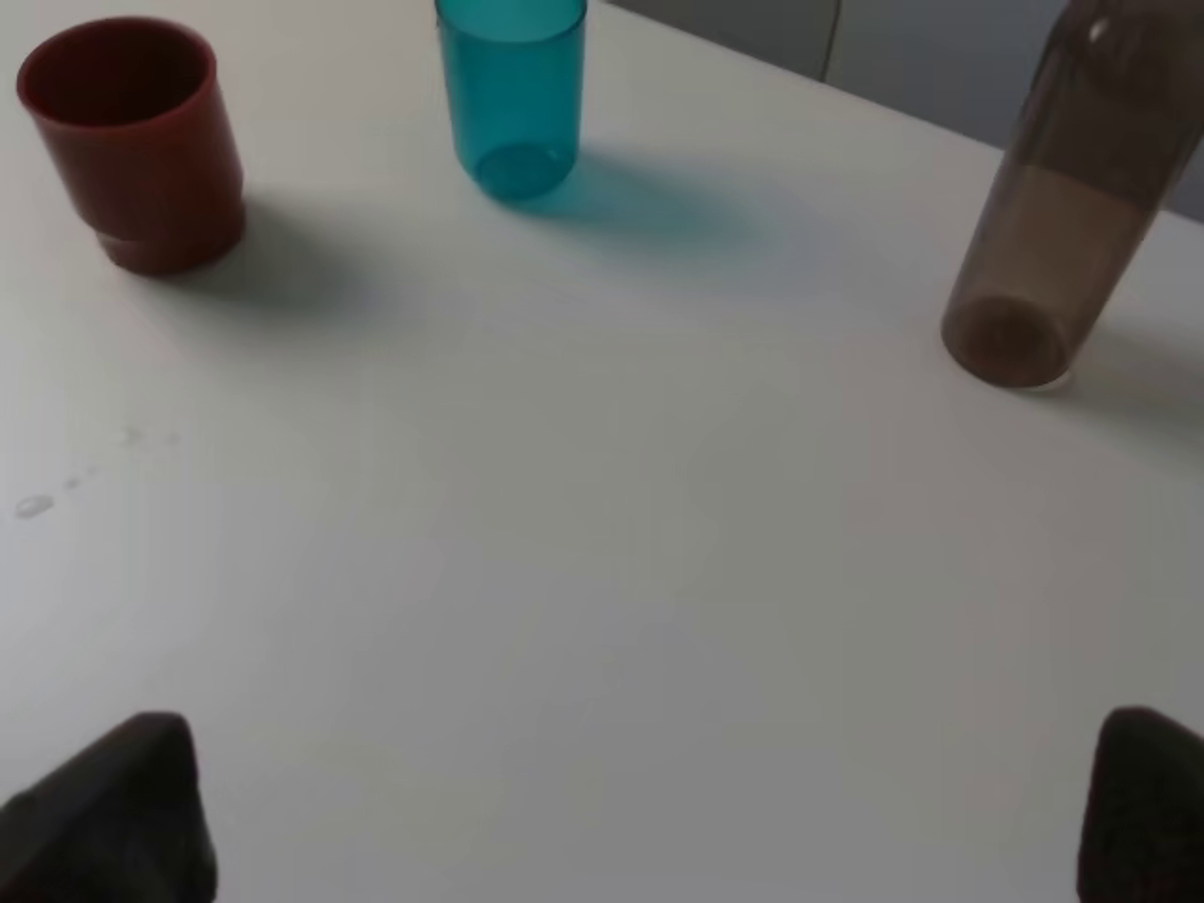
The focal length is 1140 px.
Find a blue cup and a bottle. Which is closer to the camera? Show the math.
Blue cup: pixel (510, 91), depth ~ 52.1 cm
Bottle: pixel (1054, 209), depth ~ 43.5 cm
Depths: 43.5 < 52.1
Closer: bottle
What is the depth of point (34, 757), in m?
0.404
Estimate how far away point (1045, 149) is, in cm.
42.1
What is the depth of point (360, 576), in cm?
44.9
